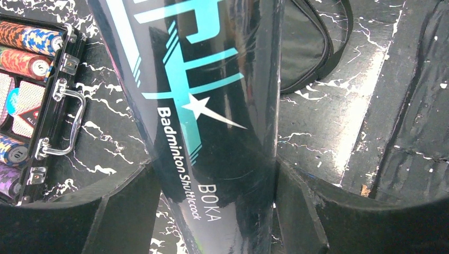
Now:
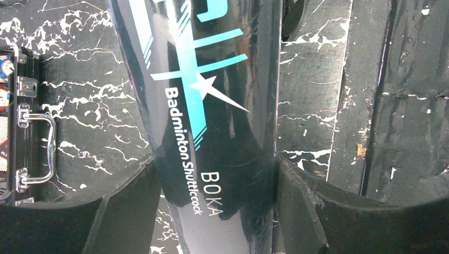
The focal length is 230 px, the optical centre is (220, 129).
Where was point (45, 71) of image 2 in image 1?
[87, 53]
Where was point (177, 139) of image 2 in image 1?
moved
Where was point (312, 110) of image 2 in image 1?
[329, 146]
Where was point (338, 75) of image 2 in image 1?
[359, 121]
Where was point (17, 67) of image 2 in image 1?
[66, 45]
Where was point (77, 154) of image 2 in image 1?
[99, 136]
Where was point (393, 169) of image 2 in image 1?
hidden
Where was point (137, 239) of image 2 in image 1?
on the gripper
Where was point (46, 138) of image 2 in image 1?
[73, 114]
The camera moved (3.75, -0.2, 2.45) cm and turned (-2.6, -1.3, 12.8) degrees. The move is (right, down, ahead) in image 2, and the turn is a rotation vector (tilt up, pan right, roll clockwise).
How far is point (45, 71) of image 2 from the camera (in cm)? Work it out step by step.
In image 1: (87, 53)
Lens distortion: small
Corrected for the turn = (87, 53) rotated by (2.6, 1.3, -12.8) degrees = (78, 73)
Parallax in x = 78 - 45 = 33 px
Pixels from centre = 78 - 220 = -142 px
Depth = (focal length * move right - pixels from centre * move ahead) / parallax = (230 * 3.75 - (-142) * 2.45) / 33 = (862.5 - (-347.9)) / 33 = 1210.4 / 33 = 36.7 cm
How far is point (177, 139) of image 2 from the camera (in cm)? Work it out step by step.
In image 1: it moved, so can't triangulate
Depth by eye ~ 9.1 cm
